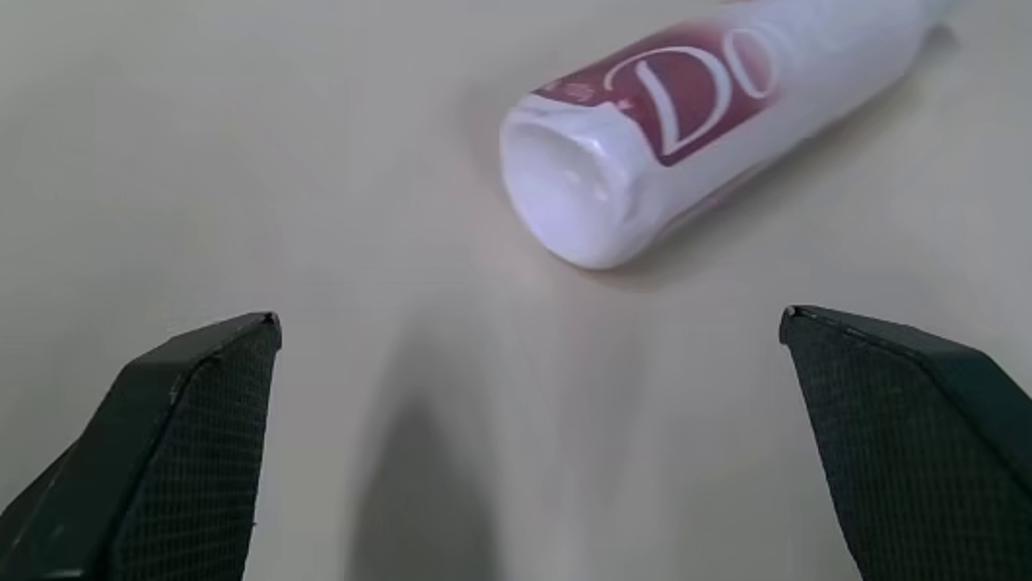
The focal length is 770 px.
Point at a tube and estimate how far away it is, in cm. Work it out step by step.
Position in the image: (741, 90)
Opposite edges: (702, 19), (783, 154)
Apparent span = √((783 - 702)² + (154 - 19)²) = 157 px
True span ≈ 3.1 cm
Depth = focal length · true span / apparent span = 770 · 3.1 / 157 = 15.2 cm
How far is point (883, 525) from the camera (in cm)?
7.7
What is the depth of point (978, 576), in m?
0.07
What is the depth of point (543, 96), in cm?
13.9
